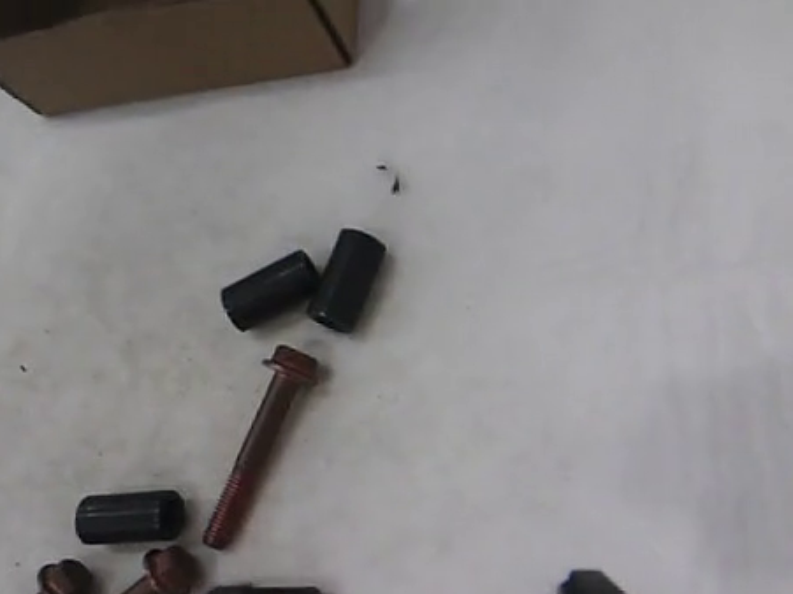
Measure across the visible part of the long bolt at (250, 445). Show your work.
Actual size ≈ 7.3 cm
Edges: (202, 537), (301, 352)
Size in pixels = √((301 - 202)² + (537 - 352)²) = 210 px
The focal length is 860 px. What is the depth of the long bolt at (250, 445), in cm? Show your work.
Depth = focal length · actual size / size in pixels = 860 · 7.3 / 210 = 29.9 cm
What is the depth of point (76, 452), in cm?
32.1
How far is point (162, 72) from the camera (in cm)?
33.4
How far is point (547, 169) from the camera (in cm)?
29.1
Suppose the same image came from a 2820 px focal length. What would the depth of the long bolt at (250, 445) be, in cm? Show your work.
Depth = focal length · actual size / size in pixels = 2820 · 7.3 / 210 = 98.0 cm
